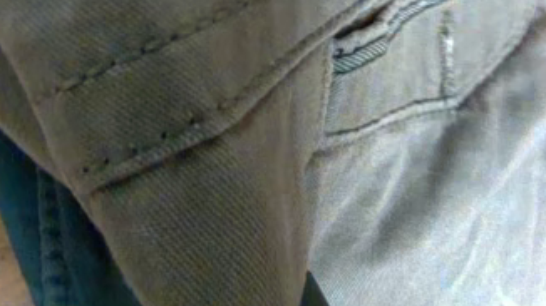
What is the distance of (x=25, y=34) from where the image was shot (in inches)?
3.74

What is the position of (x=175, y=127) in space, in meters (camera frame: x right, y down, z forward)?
(-0.016, -0.004, 0.088)

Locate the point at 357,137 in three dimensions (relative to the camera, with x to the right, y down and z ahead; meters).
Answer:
(0.025, -0.005, 0.159)

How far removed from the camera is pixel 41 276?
0.477ft

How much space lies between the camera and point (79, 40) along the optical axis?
0.09 meters

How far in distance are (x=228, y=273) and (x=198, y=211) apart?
0.034ft

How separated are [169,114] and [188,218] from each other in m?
0.02

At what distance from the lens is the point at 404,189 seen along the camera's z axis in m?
0.17

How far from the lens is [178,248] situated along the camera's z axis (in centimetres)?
8.0

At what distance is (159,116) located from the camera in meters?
0.09

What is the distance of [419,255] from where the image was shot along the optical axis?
0.17 metres

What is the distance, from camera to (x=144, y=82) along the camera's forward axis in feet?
0.30

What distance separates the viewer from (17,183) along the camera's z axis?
0.14m

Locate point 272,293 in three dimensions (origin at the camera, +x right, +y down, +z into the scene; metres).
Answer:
(0.000, 0.020, 0.079)
